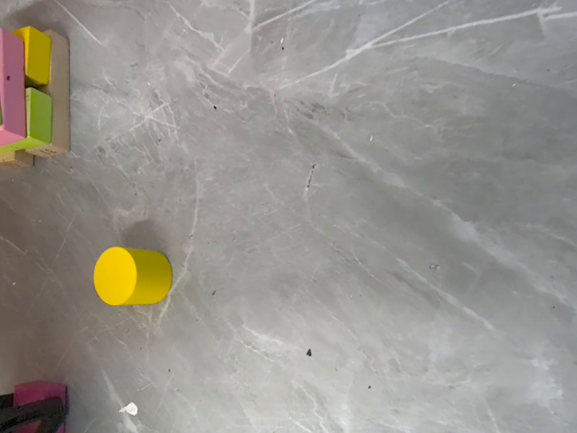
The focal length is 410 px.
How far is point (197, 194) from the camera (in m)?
0.247
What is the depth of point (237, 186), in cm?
23.8
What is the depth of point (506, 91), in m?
0.193
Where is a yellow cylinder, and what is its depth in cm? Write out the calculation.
Pixel: (134, 273)
Edge pixels: (132, 249), (132, 304)
Size in pixels = 304 - 249 = 55 px
Physical size ≈ 2.8 cm
Depth = focal length * physical size / size in pixels = 410 * 2.8 / 55 = 20.9 cm
